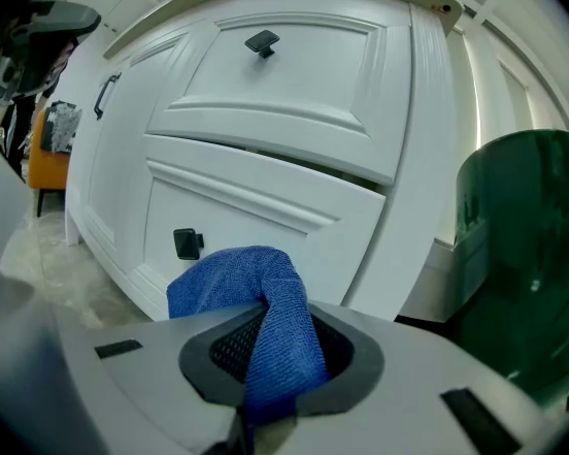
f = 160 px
What depth does the camera see the blue cloth at (235, 278) at? [centimeters] 10.5
Depth to the point at (259, 260), please. [centimeters] 10.9
Give the 3D distance separating the point at (207, 244) and the blue cloth at (235, 278). [centimeters] 6.0
Could you work out the distance between the point at (327, 102) and the point at (259, 260)? [centimeters] 14.1
hey which is further back, the point at (207, 244) or the point at (327, 102) point at (207, 244)
